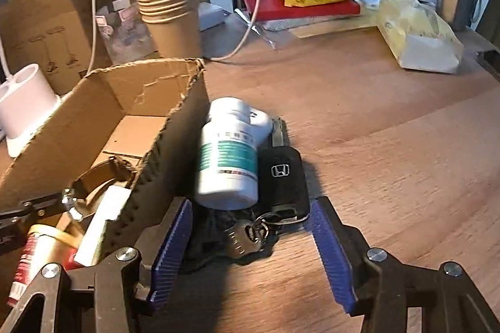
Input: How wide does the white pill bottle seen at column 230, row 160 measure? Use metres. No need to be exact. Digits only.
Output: 0.04
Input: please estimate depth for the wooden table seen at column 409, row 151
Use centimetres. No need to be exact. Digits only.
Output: 22
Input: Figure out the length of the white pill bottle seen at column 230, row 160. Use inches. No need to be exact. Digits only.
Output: 3
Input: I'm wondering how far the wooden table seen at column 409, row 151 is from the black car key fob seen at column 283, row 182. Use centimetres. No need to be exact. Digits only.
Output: 12
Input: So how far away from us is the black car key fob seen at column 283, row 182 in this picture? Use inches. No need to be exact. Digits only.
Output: 7
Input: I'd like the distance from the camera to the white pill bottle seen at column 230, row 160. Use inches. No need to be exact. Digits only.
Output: 7
